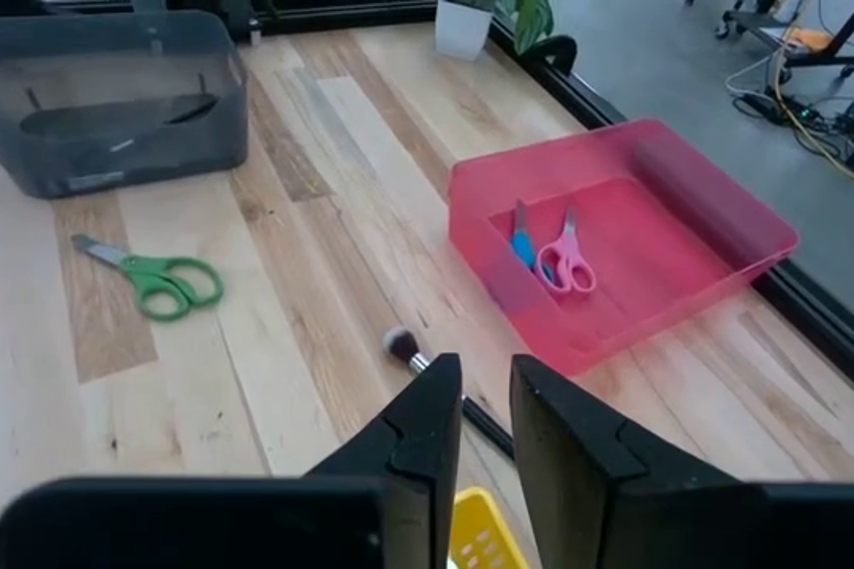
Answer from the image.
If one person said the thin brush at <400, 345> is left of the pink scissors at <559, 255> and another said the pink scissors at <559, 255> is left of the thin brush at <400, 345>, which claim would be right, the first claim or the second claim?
the first claim

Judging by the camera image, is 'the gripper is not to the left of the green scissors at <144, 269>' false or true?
true

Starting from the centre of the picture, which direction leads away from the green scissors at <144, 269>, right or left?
right

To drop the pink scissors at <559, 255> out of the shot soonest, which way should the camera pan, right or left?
left

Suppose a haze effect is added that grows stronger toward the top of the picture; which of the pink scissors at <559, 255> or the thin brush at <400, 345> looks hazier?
the pink scissors

